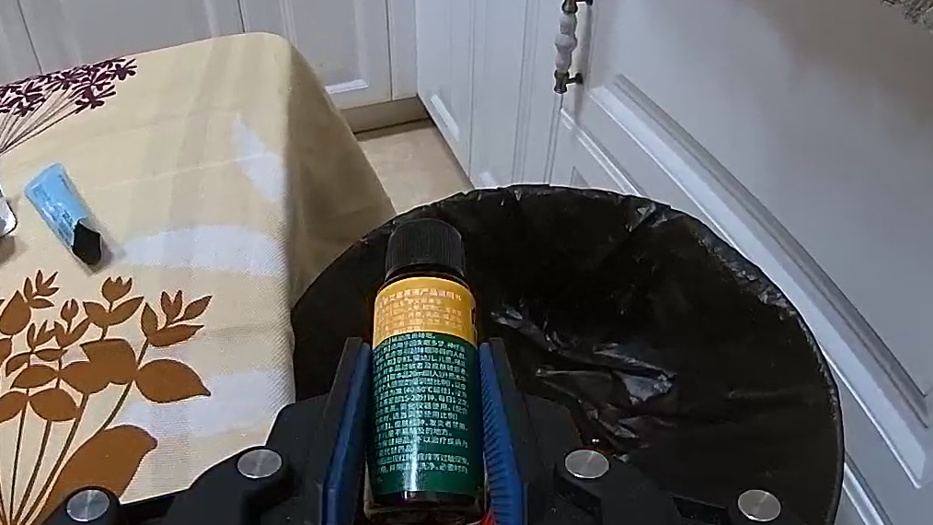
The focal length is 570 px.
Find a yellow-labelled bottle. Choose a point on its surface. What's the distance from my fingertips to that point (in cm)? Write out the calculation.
Where the fingertips would meet: pixel (432, 372), depth ~ 12.9 cm
Yellow-labelled bottle: pixel (426, 481), depth ~ 9.3 cm
Forward = object depth - fingertip depth = 9.3 - 12.9 = -3.6 cm
Right of the fingertips ~ -0.1 cm
Down from the fingertips ~ 1.0 cm
Straight-line distance = sqrt(forward**2 + right**2 + down**2) = sqrt((-3.6)**2 + (-0.1)**2 + 1.0**2) = 3.7 cm
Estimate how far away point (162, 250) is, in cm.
19.1
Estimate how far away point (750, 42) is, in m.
0.34
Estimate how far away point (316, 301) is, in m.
0.27
